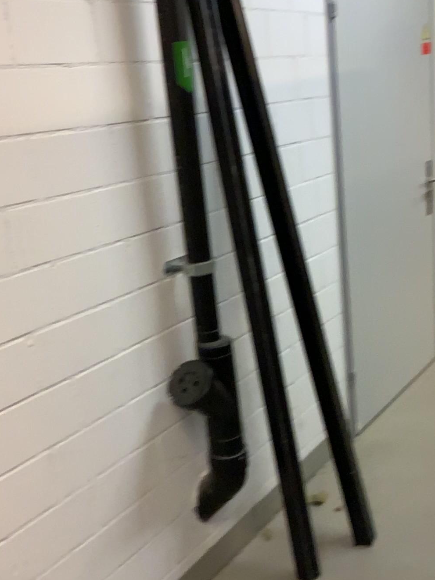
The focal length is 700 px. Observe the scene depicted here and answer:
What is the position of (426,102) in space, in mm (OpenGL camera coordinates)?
(1061, 951, -3541)

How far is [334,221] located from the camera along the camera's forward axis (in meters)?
2.80

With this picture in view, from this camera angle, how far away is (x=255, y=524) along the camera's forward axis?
2.53m

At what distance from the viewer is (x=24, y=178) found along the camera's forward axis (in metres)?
1.62

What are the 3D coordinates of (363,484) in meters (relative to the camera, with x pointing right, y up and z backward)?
(0.58, -0.77, -2.75)

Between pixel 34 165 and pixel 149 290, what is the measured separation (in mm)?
509

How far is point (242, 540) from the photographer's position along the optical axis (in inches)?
97.0

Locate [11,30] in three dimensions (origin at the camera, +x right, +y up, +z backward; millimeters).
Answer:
(-446, 563, -1554)

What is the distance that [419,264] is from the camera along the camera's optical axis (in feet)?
11.7

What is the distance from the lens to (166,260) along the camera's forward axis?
2014 mm

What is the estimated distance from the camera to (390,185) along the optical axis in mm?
3206

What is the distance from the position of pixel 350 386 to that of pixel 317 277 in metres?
0.57

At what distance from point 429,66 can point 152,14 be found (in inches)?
82.8

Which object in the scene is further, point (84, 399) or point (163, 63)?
point (163, 63)

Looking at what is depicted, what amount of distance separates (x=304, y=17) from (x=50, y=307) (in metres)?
1.50

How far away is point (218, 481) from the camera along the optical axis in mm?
2250

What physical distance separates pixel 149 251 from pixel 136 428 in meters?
0.50

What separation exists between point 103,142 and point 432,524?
173cm

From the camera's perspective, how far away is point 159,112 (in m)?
1.95
